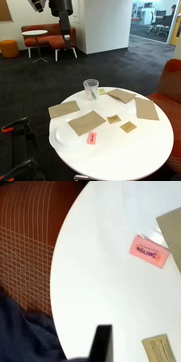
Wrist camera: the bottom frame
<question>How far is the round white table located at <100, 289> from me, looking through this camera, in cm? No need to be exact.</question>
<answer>58 centimeters</answer>
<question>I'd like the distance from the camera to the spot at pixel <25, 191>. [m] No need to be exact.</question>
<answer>0.94 meters</answer>
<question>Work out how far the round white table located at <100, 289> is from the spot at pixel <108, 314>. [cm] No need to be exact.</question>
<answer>5 centimeters</answer>
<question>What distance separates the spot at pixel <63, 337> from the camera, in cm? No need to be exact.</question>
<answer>64 centimeters</answer>
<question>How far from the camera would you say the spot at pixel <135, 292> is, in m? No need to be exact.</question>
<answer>0.56 meters</answer>
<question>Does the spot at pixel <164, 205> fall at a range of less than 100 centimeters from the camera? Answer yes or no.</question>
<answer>Yes</answer>
